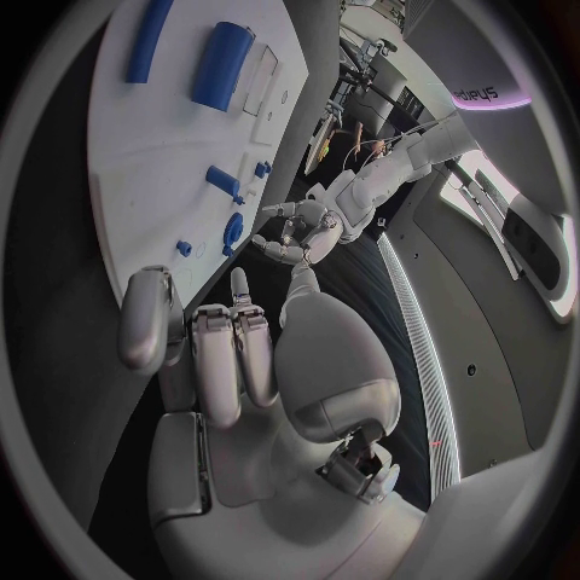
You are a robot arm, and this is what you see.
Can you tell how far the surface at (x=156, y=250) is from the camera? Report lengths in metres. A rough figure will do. Roughly 0.13 metres.
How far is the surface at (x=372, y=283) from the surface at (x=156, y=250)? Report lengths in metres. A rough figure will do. 2.26 metres or so.
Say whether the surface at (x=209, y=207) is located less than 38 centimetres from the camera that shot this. yep
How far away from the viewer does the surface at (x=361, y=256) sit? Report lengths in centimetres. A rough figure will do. I'd estimate 236 centimetres.
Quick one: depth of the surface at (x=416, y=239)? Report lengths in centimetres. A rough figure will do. 213 centimetres, roughly.
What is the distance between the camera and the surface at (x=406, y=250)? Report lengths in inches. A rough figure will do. Close to 91 inches.
